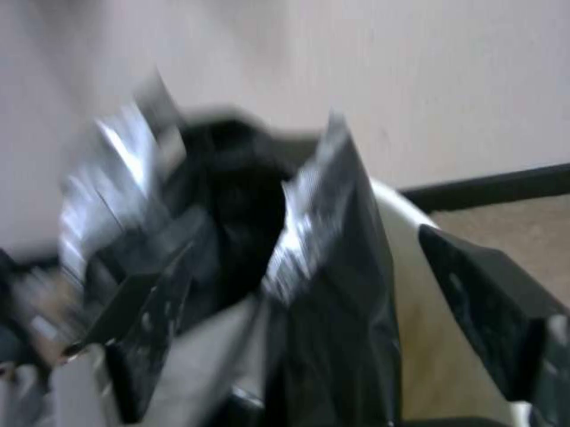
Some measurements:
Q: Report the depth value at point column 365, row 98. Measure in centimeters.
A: 43.2 cm
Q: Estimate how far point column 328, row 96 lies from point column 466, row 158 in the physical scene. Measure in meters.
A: 0.285 m
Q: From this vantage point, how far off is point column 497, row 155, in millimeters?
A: 519 mm
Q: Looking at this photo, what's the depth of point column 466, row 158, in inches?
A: 20.3 in
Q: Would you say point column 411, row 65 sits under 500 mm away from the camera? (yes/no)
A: yes
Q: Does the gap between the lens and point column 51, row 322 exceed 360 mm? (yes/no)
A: yes
